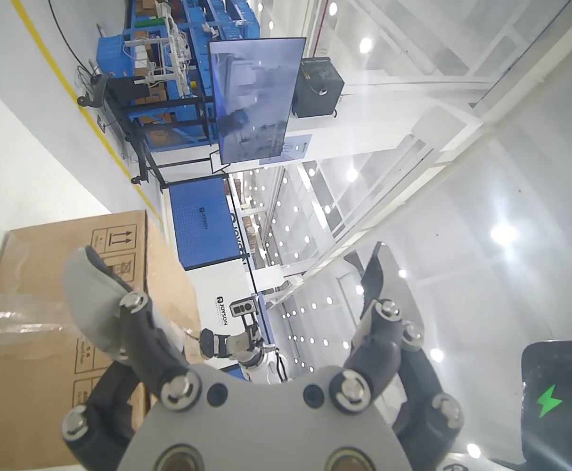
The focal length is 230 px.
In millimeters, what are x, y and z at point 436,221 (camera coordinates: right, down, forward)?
(3068, -290, 4772)

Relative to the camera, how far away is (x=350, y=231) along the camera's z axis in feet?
18.690

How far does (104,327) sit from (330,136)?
4208 millimetres

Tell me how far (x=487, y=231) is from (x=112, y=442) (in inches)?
207.51

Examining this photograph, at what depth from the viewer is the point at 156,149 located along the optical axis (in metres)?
2.887

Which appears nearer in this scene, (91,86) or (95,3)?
(91,86)

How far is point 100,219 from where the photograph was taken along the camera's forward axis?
23.9 cm

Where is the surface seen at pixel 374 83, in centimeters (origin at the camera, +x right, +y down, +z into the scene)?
(158.5, -270.9, 404.0)

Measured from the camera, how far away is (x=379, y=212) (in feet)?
17.502

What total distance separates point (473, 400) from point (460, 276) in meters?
2.074

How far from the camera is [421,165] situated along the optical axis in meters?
4.629

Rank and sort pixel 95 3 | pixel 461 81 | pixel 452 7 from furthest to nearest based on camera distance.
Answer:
pixel 461 81 > pixel 452 7 > pixel 95 3

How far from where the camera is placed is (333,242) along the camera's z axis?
20.516ft

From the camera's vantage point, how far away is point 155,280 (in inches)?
9.55

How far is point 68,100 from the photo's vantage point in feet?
4.457

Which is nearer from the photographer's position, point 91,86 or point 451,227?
point 91,86

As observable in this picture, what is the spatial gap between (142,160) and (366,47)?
454.7 cm
